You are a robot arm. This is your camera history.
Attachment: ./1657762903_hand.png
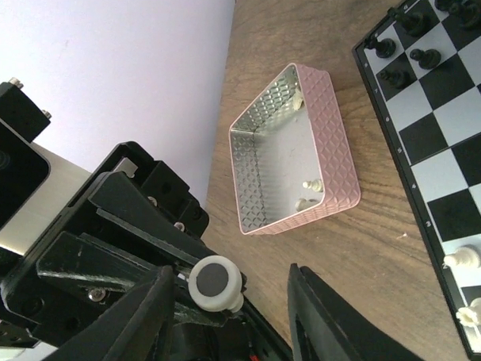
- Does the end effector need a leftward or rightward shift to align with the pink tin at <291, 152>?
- Right.
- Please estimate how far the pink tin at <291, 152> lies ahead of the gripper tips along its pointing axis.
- Approx. 12.7 inches.
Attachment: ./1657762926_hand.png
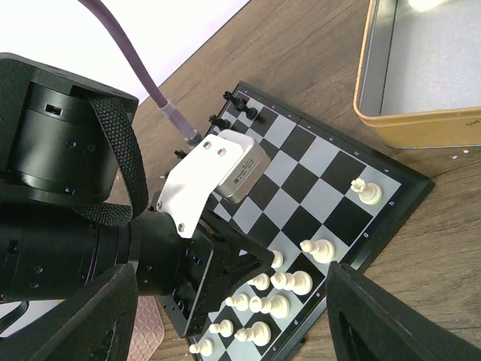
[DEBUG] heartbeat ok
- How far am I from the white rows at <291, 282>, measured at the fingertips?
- Approx. 6.6 inches.
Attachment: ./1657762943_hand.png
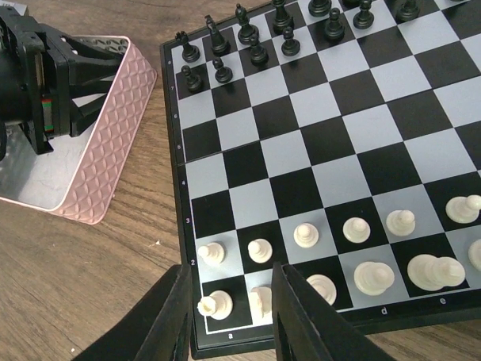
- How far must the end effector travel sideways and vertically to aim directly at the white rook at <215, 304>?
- 0.3 inches to the left and 3.2 inches down.
